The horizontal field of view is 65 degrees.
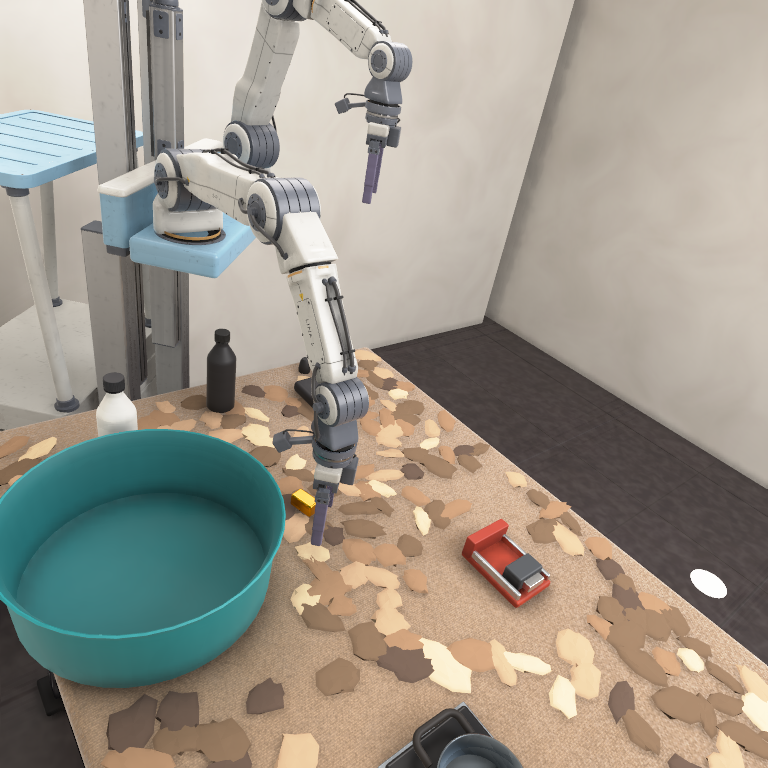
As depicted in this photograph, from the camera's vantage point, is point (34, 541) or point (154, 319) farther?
point (154, 319)

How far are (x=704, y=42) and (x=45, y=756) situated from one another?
3.253 meters

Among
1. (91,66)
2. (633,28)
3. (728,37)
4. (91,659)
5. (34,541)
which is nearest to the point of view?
(91,659)

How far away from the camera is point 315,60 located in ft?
6.996

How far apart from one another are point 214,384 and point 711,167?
2.380 metres

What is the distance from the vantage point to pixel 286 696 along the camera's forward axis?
30.61 inches

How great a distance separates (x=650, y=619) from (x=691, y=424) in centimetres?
215.6

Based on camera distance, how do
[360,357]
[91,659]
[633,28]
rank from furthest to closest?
[633,28] > [360,357] > [91,659]

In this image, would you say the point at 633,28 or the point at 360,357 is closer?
the point at 360,357

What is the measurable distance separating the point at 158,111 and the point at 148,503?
2.560ft

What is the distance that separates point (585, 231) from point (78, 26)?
236.3 centimetres

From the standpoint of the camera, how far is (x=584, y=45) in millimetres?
2859

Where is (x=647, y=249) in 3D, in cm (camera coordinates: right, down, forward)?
(125.3, -64.0, 284.0)

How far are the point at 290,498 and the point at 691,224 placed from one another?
7.846ft

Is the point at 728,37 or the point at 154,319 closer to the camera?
the point at 154,319

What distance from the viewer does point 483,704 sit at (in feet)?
2.669

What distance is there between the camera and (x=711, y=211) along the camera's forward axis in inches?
101.76

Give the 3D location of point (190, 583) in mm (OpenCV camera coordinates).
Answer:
(-287, 296, 886)

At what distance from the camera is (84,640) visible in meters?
0.679

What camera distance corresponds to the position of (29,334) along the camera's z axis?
159.7cm

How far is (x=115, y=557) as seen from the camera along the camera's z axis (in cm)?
90.2

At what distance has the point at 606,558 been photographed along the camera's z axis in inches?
42.61

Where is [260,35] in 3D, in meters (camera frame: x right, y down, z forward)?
(-0.260, -0.733, 1.256)
